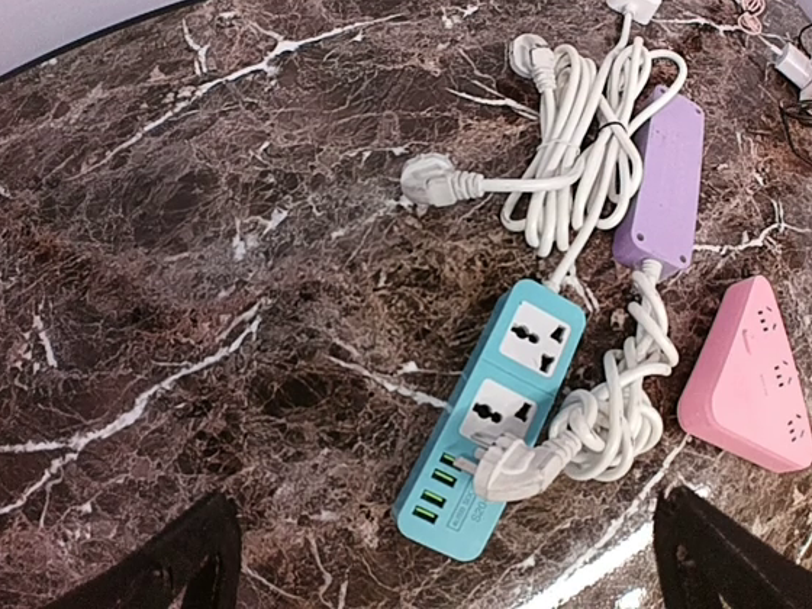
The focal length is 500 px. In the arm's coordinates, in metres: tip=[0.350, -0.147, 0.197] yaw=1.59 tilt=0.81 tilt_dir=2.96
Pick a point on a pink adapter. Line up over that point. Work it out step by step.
Pink adapter: pixel (743, 405)
Where the gripper would land: (387, 478)
Error right in the image ≈ 0.217 m
Error up in the image ≈ 0.028 m
Image right, in the arm's axes = (cos(yaw), sin(yaw)) = (cos(1.59), sin(1.59)) = (-0.019, 1.000)
Image up, in the arm's axes = (-sin(yaw), cos(yaw)) = (-1.000, -0.019)
Move = error right · image right + error up · image up = 0.217 · (-0.019, 1.000) + 0.028 · (-1.000, -0.019) = (-0.032, 0.216) m
Goal = tip + move = (0.350, -0.147) + (-0.032, 0.216) = (0.318, 0.069) m
Distance to move = √((-0.032)² + 0.216²) = 0.218 m
Lined up before the move (within 0.02 m)? 0.218 ≥ 0.02, so no
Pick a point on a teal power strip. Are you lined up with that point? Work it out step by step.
Teal power strip: pixel (518, 366)
Where the gripper would land: (387, 478)
Error right in the image ≈ 0.068 m
Error up in the image ≈ 0.061 m
Image right, in the arm's axes = (cos(yaw), sin(yaw)) = (cos(1.59), sin(1.59)) = (-0.019, 1.000)
Image up, in the arm's axes = (-sin(yaw), cos(yaw)) = (-1.000, -0.019)
Move = error right · image right + error up · image up = 0.068 · (-0.019, 1.000) + 0.061 · (-1.000, -0.019) = (-0.062, 0.067) m
Goal = tip + move = (0.350, -0.147) + (-0.062, 0.067) = (0.288, -0.080) m
Distance to move = √((-0.062)² + 0.067²) = 0.091 m
Lined up (within 0.02 m)? 0.091 ≥ 0.02, so no
